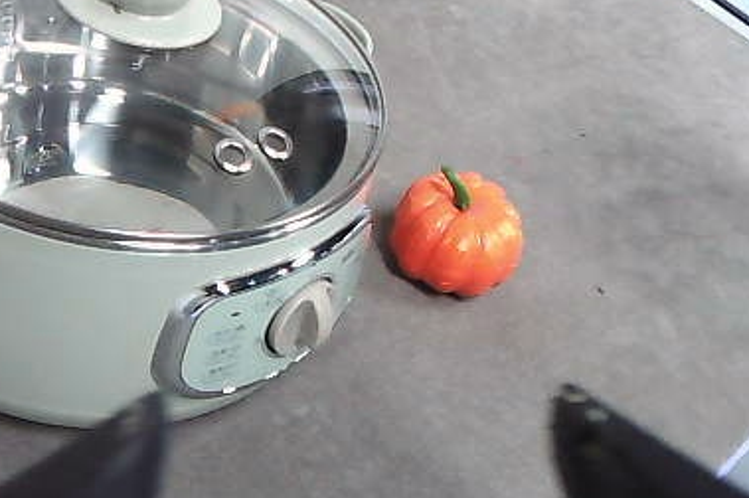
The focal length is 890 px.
Operator: what sideways direction should the lid at x=95, y=78 move in to be centred in the image horizontally?
A: left
B: right
Robot: B
Operator: Should the robot shift its gripper right or left to make more space between the gripper and the pot at x=99, y=135?
A: right
B: left
Robot: A
Operator: Direction check: does moving the lid at x=95, y=78 to the green stem at x=459, y=186 mean going left or right in the image?
A: right
B: left
Robot: A
Operator: Which vertical direction in the frame gets the pot at x=99, y=135 over to the pumpkin at x=455, y=230?
A: up
B: down
Robot: B
Operator: On the image's horizontal axis, does the pot at x=99, y=135 fall left or right of the pumpkin at x=455, y=230?
A: left
B: right
Robot: A
Operator: Down or up: in the picture, where is the lid at x=95, y=78 compared with the green stem at x=459, y=186?
A: down
B: up
Robot: B
Operator: If the gripper travels 20 centimeters the way it's pointing, do its fingertips pass the point level with the lid at x=95, y=78?
A: No
B: Yes
Robot: A
